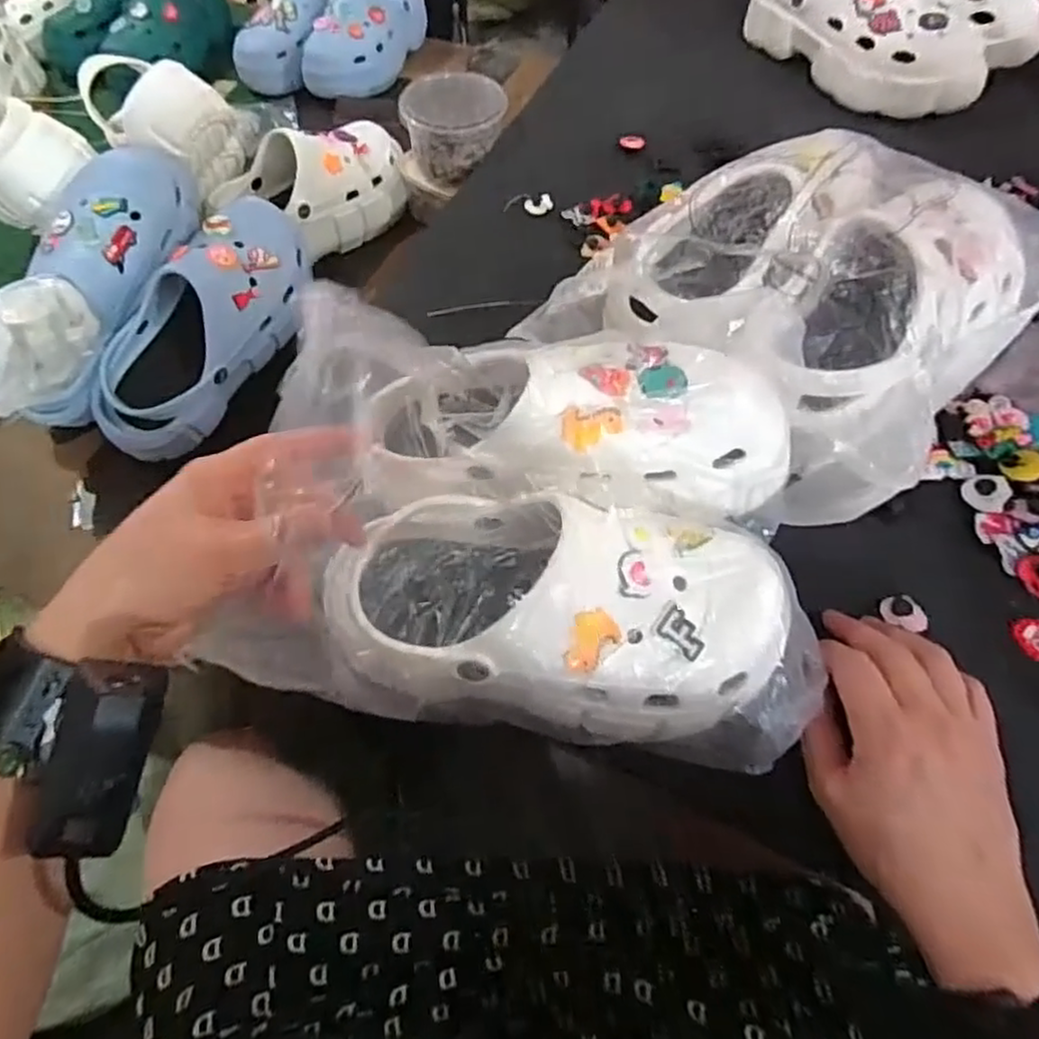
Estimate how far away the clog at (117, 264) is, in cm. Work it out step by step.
Edge pixels: (173, 156), (27, 417)
Real size ~ 26.1 cm
Size in the image = sqrt((173 - 27)**2 + (417 - 156)**2) = 299 px
Focal length ~ 710 px
Distance = focal length * real size / size in the image = 710 * 26.1 / 299 = 62.0 cm
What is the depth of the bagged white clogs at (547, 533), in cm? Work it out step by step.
Edge pixels: (219, 614), (814, 717)
Real size ~ 32.7 cm
Size in the image = sqrt((814 - 219)**2 + (717 - 614)**2) = 604 px
Distance = focal length * real size / size in the image = 710 * 32.7 / 604 = 38.4 cm
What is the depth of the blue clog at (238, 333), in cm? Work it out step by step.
Edge pixels: (295, 221), (107, 441)
Real size ~ 25.8 cm
Size in the image = sqrt((295 - 107)**2 + (441 - 221)**2) = 289 px
Distance = focal length * real size / size in the image = 710 * 25.8 / 289 = 63.4 cm
